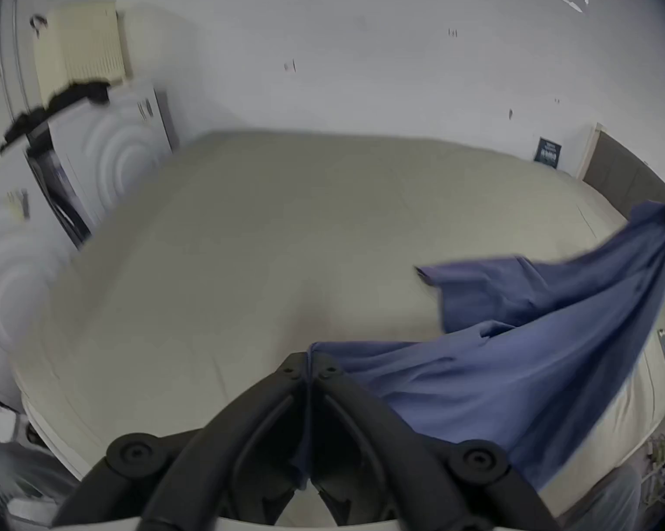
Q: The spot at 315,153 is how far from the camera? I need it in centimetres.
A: Around 71.9 centimetres.
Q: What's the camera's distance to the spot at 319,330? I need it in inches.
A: Roughly 12.8 inches from the viewpoint.
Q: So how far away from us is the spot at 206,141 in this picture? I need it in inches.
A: The spot at 206,141 sits about 32.6 inches away.
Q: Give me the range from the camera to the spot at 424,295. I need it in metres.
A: It's 0.362 metres away.
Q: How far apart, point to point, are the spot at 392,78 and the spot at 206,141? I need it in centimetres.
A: Looks like 79.1 centimetres.
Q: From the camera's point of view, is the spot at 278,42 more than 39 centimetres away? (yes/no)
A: Yes.
